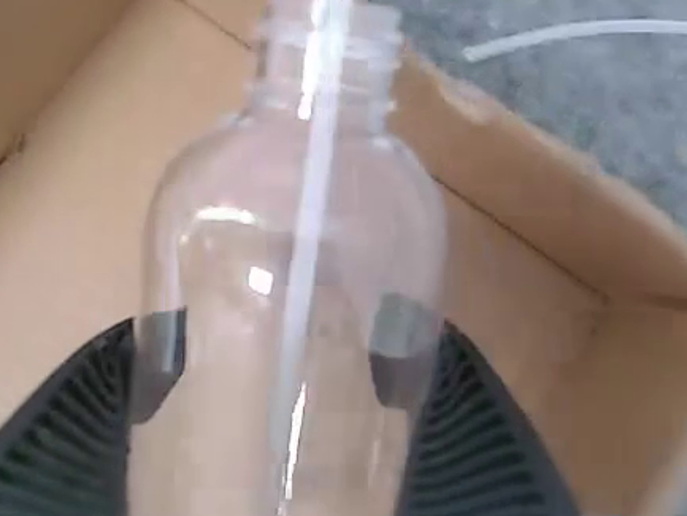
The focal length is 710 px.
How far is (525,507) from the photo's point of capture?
90 millimetres

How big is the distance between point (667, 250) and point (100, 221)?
0.13 meters

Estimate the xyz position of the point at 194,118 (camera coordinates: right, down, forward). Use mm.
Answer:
(-37, -35, 175)

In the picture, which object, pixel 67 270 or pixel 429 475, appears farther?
pixel 67 270

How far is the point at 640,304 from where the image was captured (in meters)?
0.18

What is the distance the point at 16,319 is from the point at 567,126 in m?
0.14

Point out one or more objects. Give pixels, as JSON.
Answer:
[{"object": "gripped bottle", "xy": [230, 259]}]

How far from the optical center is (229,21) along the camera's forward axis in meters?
0.17

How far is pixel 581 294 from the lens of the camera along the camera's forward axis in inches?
7.42

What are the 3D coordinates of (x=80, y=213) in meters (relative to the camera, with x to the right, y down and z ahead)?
(-0.065, -0.011, 0.172)

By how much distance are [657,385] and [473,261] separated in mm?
50

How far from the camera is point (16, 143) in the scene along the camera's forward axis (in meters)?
0.17

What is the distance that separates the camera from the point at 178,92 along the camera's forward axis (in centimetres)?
17.5

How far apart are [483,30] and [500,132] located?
53 millimetres

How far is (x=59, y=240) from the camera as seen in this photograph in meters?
0.17

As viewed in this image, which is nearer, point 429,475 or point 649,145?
point 429,475

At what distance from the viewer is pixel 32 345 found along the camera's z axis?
0.560 ft
